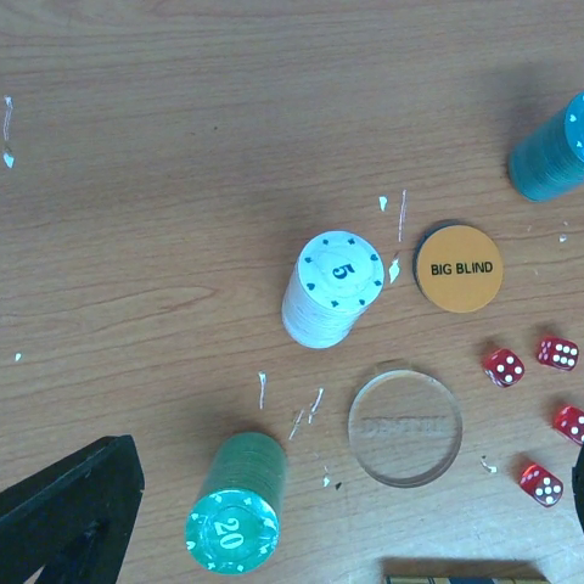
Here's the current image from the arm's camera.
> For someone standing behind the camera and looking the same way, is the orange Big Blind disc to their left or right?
Right
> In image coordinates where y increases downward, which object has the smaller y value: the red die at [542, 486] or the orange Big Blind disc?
The orange Big Blind disc
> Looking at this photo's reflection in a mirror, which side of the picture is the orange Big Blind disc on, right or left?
Left
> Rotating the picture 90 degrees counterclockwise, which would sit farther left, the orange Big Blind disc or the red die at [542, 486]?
The orange Big Blind disc
